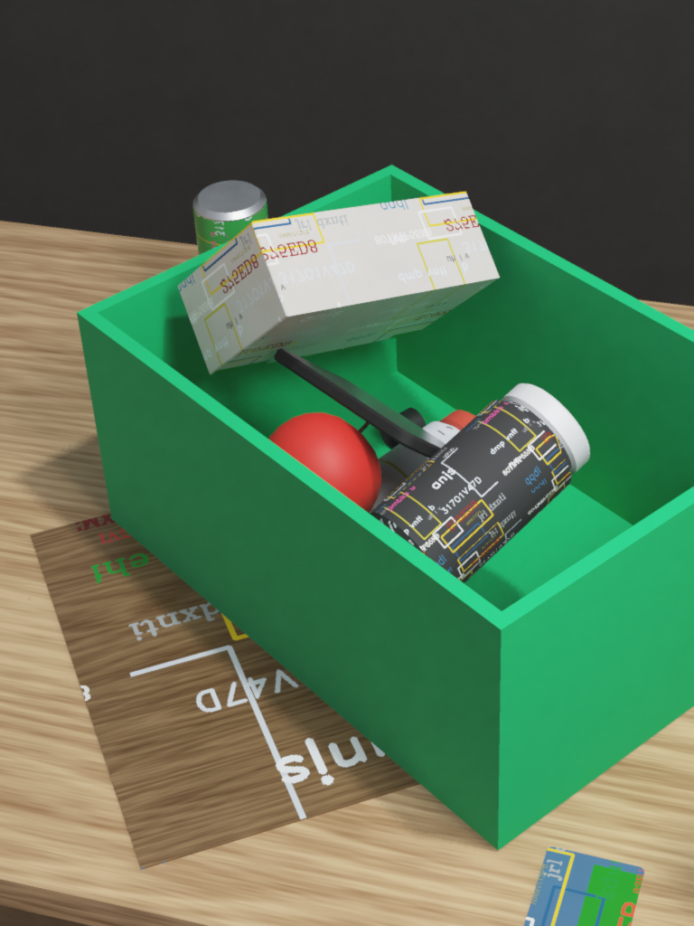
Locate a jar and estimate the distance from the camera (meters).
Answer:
(488,481), 0.977 meters

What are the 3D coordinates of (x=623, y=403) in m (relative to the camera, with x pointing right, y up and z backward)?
(0.176, 0.038, -1.133)

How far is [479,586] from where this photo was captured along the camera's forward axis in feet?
3.752

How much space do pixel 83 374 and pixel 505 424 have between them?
1.517ft

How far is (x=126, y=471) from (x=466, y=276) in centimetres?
25.3

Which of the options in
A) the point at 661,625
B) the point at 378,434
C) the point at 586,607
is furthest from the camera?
the point at 378,434

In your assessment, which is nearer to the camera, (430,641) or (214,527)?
(430,641)

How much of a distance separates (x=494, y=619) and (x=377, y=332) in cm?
33.4

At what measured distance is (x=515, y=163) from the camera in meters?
1.579

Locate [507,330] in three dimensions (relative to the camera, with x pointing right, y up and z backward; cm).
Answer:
(10.8, 8.9, -119.6)

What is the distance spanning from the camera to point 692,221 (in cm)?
156.4

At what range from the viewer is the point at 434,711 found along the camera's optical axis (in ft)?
3.181

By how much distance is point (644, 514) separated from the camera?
1.167 metres

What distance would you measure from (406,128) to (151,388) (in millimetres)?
600

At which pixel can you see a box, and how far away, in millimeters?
(335,279), 1067 millimeters

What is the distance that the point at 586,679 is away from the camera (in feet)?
3.140

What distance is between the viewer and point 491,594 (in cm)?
113.7

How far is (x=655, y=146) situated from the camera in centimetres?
152.9

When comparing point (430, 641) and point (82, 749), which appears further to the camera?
point (82, 749)
